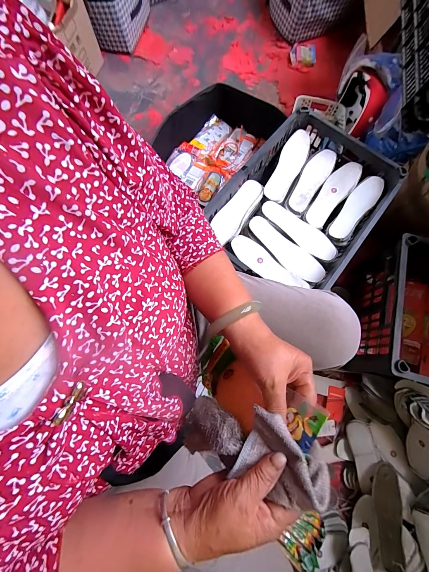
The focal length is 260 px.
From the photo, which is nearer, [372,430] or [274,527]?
[274,527]

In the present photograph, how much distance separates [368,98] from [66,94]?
1042 mm

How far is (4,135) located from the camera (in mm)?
145

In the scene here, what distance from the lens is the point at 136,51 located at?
118.0 centimetres

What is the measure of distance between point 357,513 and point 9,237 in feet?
3.124

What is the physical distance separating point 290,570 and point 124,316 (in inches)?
29.68

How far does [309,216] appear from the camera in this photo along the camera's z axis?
0.702 m

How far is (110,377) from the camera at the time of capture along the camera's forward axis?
21.2cm

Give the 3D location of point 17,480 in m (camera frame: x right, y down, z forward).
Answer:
(-0.123, 0.122, 0.163)

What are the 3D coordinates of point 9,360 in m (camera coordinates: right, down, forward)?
(-0.122, 0.044, 0.155)

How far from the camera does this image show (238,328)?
11.66 inches

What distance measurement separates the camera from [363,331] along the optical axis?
2.359ft

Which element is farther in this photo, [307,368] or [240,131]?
[240,131]

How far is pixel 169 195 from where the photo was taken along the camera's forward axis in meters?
0.302

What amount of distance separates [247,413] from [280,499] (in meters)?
0.088

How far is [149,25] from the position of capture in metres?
1.249

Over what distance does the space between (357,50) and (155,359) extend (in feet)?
4.092

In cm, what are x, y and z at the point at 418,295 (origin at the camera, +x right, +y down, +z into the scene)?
(62.3, 3.0, 79.7)

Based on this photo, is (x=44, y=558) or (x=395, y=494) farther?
(x=395, y=494)

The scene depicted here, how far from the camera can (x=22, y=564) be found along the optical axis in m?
0.231

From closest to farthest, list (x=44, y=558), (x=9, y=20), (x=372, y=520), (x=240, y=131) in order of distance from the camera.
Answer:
(x=9, y=20) < (x=44, y=558) < (x=372, y=520) < (x=240, y=131)

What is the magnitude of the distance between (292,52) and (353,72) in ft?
1.329

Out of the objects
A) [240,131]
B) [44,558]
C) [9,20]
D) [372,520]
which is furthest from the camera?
[240,131]
